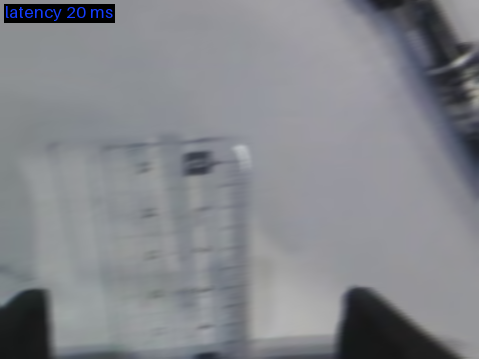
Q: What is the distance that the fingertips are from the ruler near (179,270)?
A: 0.023 m
